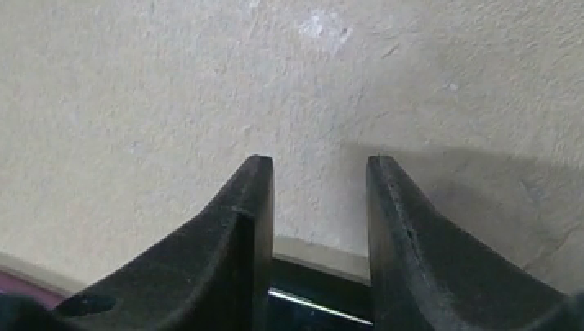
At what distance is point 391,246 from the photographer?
98 millimetres

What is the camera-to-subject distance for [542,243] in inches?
6.16

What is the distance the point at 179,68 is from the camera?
0.182 metres

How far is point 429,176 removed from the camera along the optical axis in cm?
16.3

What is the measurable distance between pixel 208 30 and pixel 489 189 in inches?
3.08

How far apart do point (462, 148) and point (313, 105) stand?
0.037 m

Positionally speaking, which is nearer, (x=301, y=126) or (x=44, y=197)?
(x=301, y=126)

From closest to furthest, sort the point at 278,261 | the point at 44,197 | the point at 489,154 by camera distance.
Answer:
the point at 489,154
the point at 278,261
the point at 44,197

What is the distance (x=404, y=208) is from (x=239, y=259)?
0.028 metres

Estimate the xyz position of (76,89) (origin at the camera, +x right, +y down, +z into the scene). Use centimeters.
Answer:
(-5.8, -2.1, 19.5)

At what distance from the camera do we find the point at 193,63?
0.591ft

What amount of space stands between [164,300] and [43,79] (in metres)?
0.138

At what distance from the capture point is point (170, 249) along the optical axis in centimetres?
9.7

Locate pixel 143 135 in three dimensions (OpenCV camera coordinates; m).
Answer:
(-0.039, -0.008, 0.189)

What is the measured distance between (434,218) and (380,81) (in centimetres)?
6.3

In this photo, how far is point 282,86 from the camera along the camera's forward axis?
172mm

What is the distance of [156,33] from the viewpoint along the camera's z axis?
0.183m

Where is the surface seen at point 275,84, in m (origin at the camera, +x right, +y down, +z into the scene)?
(-0.004, -0.020, 0.173)

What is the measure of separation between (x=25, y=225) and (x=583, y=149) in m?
0.152

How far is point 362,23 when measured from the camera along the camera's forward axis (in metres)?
0.162

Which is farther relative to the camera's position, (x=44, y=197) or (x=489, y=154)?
(x=44, y=197)

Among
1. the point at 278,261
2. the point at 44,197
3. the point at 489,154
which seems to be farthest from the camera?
the point at 44,197
